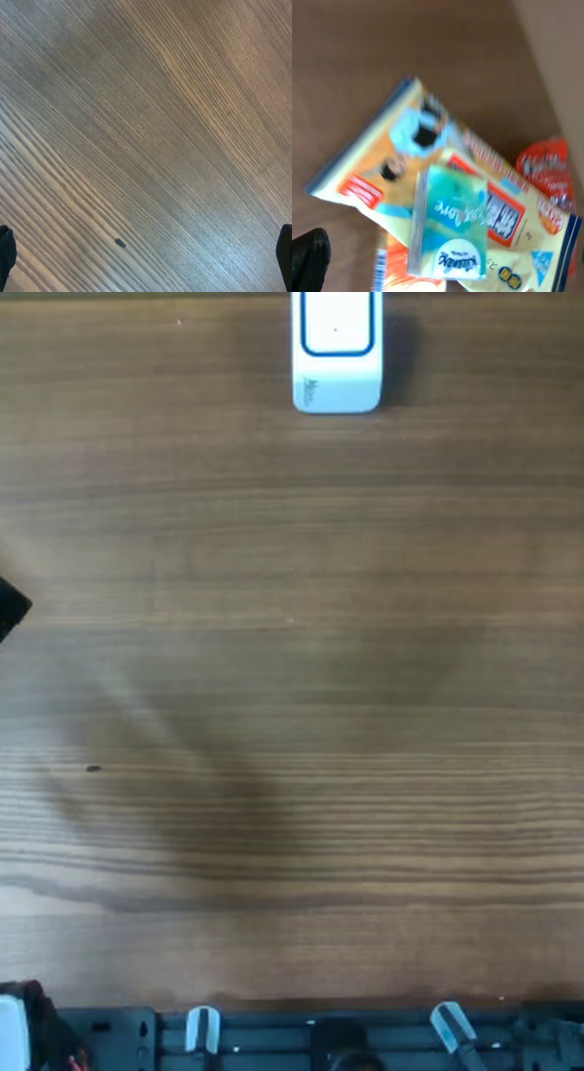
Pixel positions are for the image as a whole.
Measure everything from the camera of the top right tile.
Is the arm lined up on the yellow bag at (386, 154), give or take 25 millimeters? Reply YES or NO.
NO

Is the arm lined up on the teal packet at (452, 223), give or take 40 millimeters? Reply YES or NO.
NO

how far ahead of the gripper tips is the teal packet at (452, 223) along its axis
Approximately 0.073 meters.

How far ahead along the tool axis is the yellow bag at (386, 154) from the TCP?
0.116 meters more.

